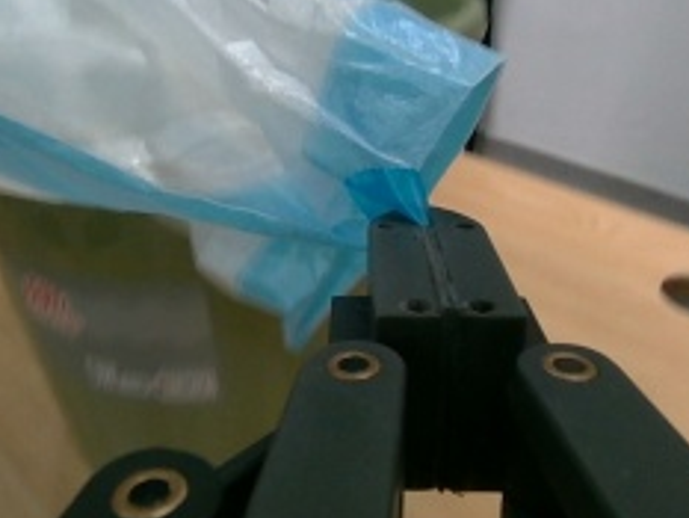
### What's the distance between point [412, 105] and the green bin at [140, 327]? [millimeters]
Around 116 mm.

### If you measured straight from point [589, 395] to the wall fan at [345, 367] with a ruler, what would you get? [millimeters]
Not in the image.

